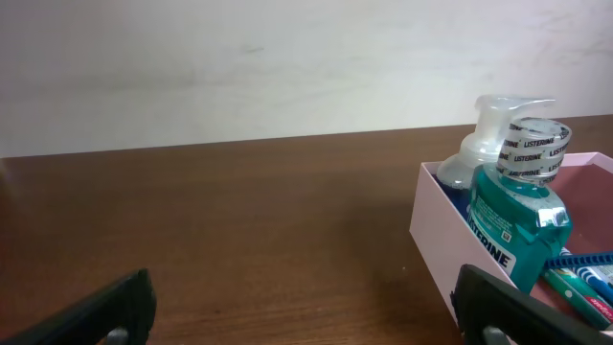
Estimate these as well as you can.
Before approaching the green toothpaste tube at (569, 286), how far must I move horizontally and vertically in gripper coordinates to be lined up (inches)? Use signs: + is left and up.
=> (-9.3, -5.5)
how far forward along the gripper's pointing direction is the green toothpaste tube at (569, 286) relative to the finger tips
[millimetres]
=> 133
